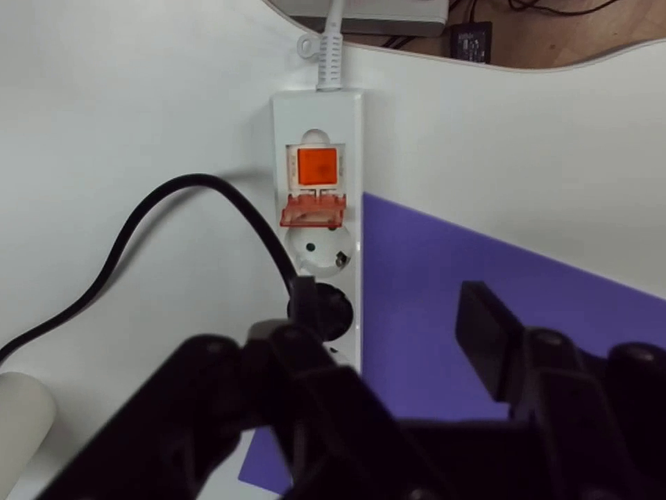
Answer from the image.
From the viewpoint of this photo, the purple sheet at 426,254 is 0.33 m away.
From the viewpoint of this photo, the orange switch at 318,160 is 0.28 m away.
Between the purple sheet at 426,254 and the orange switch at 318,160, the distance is 0.10 m.
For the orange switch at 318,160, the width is 0.02 m.
